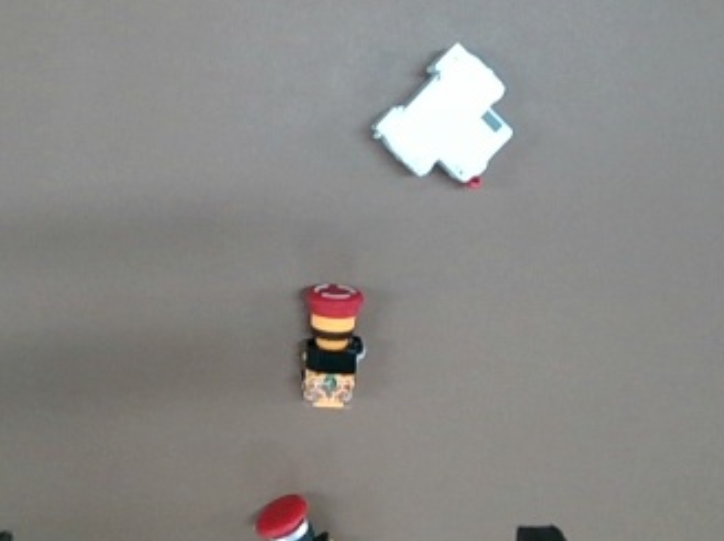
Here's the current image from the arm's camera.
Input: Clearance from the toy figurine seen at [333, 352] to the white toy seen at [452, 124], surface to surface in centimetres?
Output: Approximately 8cm
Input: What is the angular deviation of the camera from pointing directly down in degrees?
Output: Approximately 11 deg
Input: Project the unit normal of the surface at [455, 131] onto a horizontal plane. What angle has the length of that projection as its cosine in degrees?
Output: Approximately 88 deg
